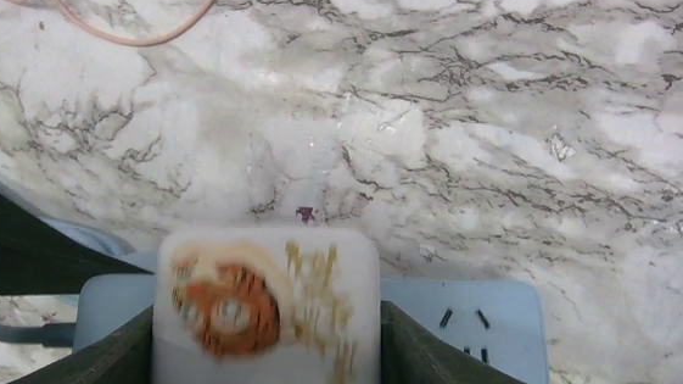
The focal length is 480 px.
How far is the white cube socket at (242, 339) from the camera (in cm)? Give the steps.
Real span ≈ 5.5 cm
Edge pixels: (154, 339), (379, 339)
Span in pixels = 379 - 154 = 225 px
Distance from the camera = focal length * real span / span in pixels = 480 * 5.5 / 225 = 11.7 cm
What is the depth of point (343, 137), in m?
0.229
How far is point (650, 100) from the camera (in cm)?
18.1
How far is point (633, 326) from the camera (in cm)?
19.2
